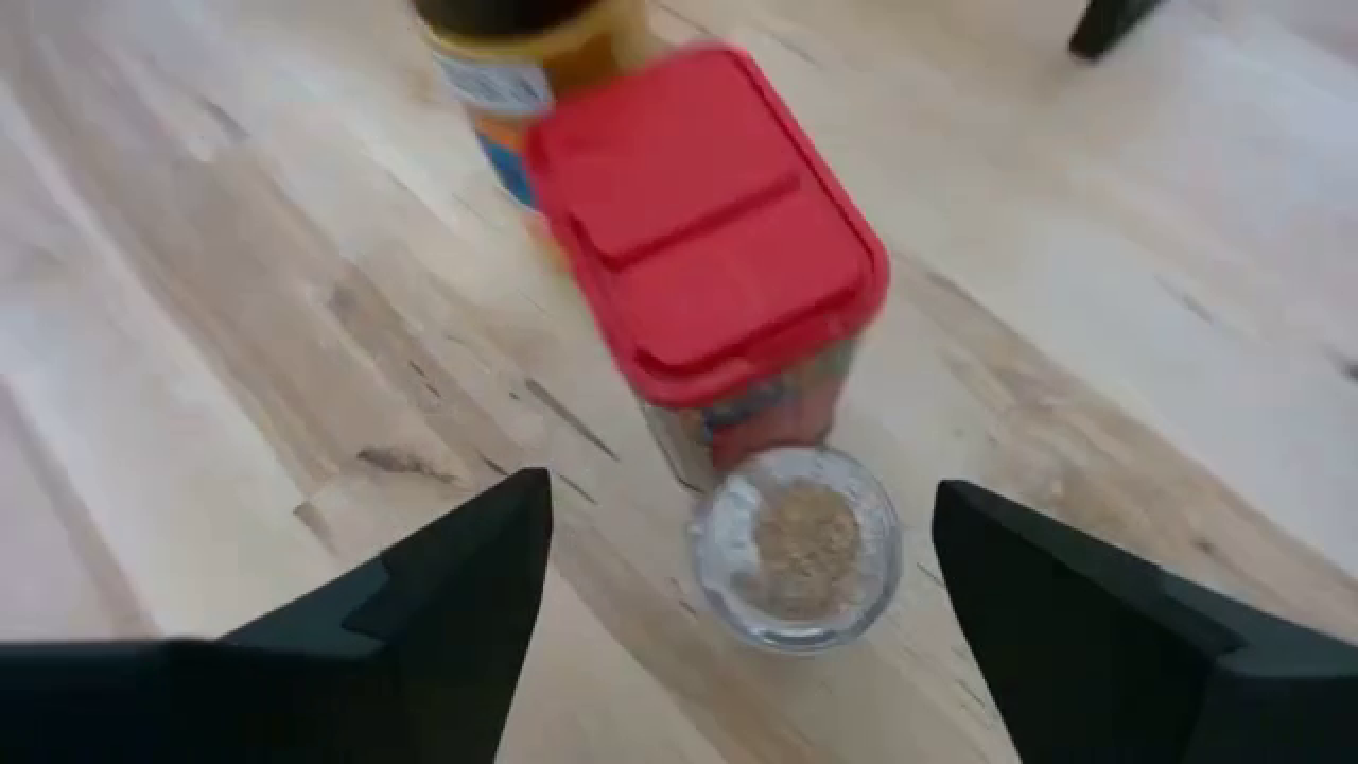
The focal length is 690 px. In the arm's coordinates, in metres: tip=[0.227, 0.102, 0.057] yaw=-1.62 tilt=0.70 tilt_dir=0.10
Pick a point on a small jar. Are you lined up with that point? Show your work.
Small jar: pixel (801, 546)
Spot straight below the gripper: (750, 515)
Offset right in the image ≈ 0.008 m
Offset up in the image ≈ -0.006 m
Image right, in the arm's axes = (cos(yaw), sin(yaw)) = (cos(-1.62), sin(-1.62)) = (-0.049, -0.999)
Image up, in the arm's axes = (-sin(yaw), cos(yaw)) = (0.999, -0.049)
Move = offset right · image right + offset up · image up = 0.008 · (-0.049, -0.999) + (-0.006) · (0.999, -0.049) = (-0.006, -0.008) m
New position = tip + move = (0.227, 0.102) + (-0.006, -0.008) = (0.221, 0.094) m
Length of the move = √((-0.006)² + (-0.008)²) = 0.010 m
Lined up (within 0.02 m)? 0.010 < 0.02, so yes
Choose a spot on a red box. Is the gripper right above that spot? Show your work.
Red box: pixel (711, 230)
Spot straight below the gripper: (750, 515)
Offset right in the image ≈ -0.004 m
Offset up in the image ≈ 0.044 m
Image right, in the arm's axes = (cos(yaw), sin(yaw)) = (cos(-1.62), sin(-1.62)) = (-0.049, -0.999)
Image up, in the arm's axes = (-sin(yaw), cos(yaw)) = (0.999, -0.049)
Move = offset right · image right + offset up · image up = -0.004 · (-0.049, -0.999) + 0.044 · (0.999, -0.049) = (0.044, 0.002) m
New position = tip + move = (0.227, 0.102) + (0.044, 0.002) = (0.271, 0.104) m
Length of the move = √(0.044² + 0.002²) = 0.044 m
Lined up (within 0.02 m)? 0.044 ≥ 0.02, so no
